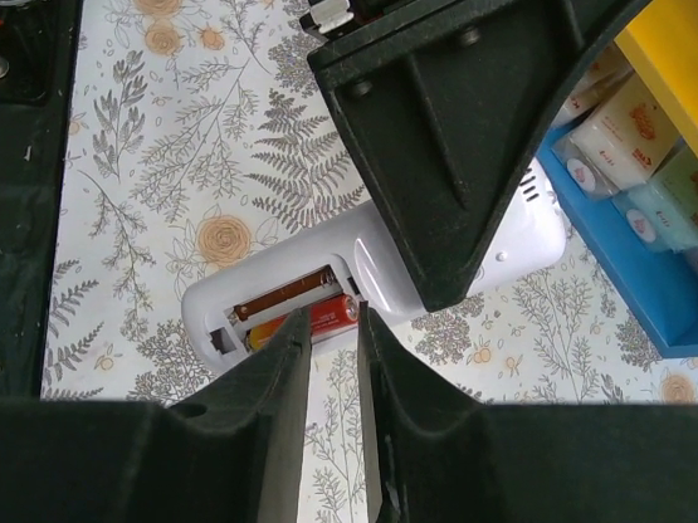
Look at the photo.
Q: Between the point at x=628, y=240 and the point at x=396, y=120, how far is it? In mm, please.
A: 413 mm.
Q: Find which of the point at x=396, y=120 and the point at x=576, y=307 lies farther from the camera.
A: The point at x=576, y=307.
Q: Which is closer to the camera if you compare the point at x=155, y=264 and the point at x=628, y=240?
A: The point at x=155, y=264.
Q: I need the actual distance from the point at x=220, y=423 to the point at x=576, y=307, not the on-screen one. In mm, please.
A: 440 mm.
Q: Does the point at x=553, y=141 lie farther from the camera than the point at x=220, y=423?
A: Yes.
